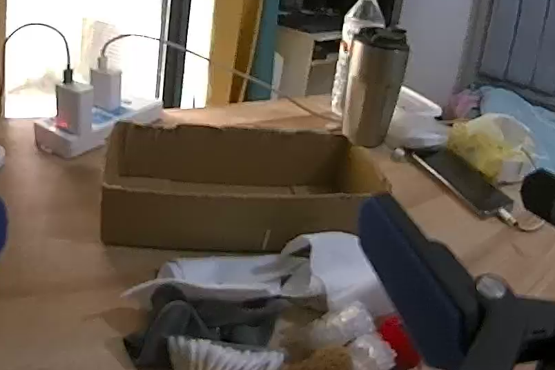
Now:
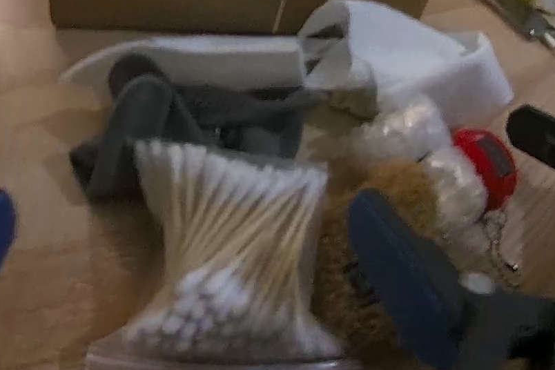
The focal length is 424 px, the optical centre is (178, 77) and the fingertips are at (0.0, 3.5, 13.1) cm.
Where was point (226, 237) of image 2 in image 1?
out of view
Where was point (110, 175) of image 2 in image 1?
[151, 354]
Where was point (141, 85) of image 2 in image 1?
[174, 307]
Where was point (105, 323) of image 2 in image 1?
out of view
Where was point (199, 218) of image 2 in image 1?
out of view
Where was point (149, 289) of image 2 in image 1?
out of view
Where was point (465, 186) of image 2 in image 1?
[374, 357]
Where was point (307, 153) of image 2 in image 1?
[279, 337]
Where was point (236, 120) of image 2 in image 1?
[230, 322]
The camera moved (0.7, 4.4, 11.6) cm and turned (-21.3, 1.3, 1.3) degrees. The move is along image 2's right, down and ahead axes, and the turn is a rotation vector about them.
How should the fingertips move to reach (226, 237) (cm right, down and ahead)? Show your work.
Same point in image 1: out of view, so can't triangulate
Depth by eye ≈ 12.7 cm
Right of the camera ≈ 1.5 cm
Down from the camera ≈ 5.1 cm
Offset = (right, down, depth) − fingertips = (1.5, 5.1, 12.7) − (0.0, 3.5, 13.1) = (1.5, 1.6, -0.4) cm
Is that point where the fingertips would close? maybe
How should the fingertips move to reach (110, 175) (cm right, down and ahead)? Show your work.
Same point in image 1: (151, 354)
Lens distortion: large, but it mostly cancels out here
With the camera's turn undone = (151, 354) rotated by (21.3, -1.3, -1.3) degrees = (150, 167)
Parallax in x = 150 − 110 = 40 px
Pixels from centre = 150 − 178 = -28 px
Depth = (focal length × move right − pixels from centre × move ahead) / parallax = (424 × 0.7 − (-28) × 11.6) / 40 = (296.8 − (-324.8)) / 40 = 621.6 / 40 = 15.5 cm
Right of the camera = (x − centre x) × depth / focal length = (110 − 178) × 15.5 / 424 = -2.5 cm
Down from the camera = (y − centre y) × depth / focal length = (175 − 77) × 15.5 / 424 = 3.6 cm
Offset = (right, down, depth) − fingertips = (-2.5, 3.6, 15.5) − (0.0, 3.5, 13.1) = (-2.5, 0.1, 2.4) cm
Is that point where the fingertips would close? no
